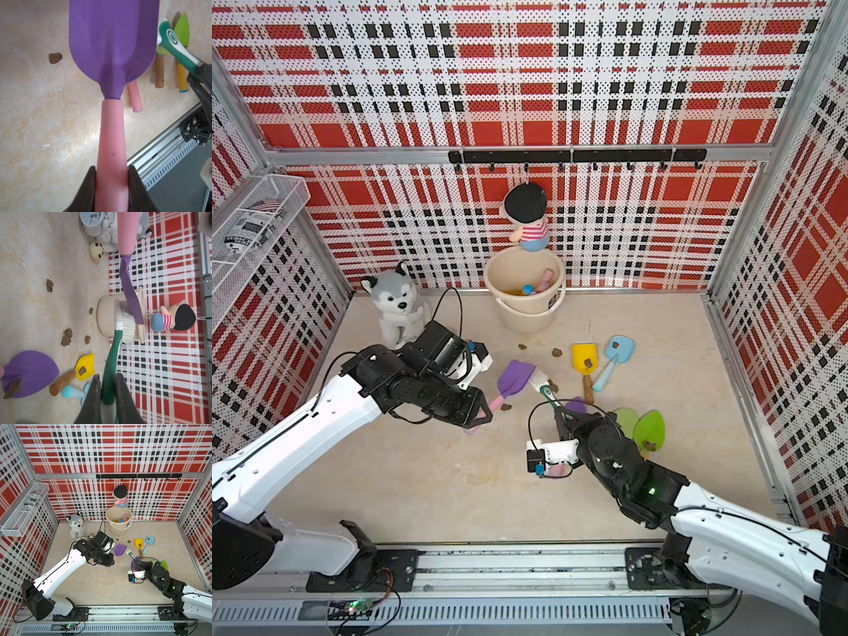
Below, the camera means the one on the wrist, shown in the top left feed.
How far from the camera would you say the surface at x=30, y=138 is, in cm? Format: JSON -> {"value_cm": 25.9}
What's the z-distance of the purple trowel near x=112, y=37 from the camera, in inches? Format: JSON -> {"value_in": 3.7}
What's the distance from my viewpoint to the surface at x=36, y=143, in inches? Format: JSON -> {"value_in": 10.4}
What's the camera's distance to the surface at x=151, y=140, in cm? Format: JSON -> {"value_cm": 37.4}
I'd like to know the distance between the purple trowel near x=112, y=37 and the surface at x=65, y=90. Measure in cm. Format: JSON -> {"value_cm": 20.0}
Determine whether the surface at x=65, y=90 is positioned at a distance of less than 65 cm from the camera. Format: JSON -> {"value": true}
